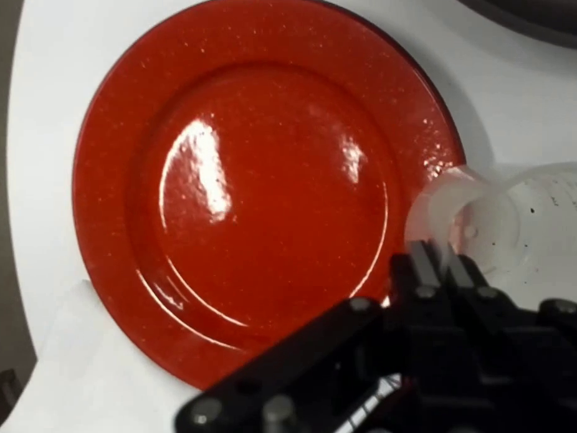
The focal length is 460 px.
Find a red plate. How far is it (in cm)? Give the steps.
Position in the image: (269, 139)
Endpoints: (82, 255), (428, 80)
Apparent size = sqrt((428 - 82)^2 + (255 - 80)^2) = 388 px
Physical size: about 25.6 cm
Distance = focal length * physical size / apparent size = 460 * 25.6 / 388 = 30.4 cm
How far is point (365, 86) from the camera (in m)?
0.266
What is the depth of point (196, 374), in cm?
31.2
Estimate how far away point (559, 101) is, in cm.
27.1
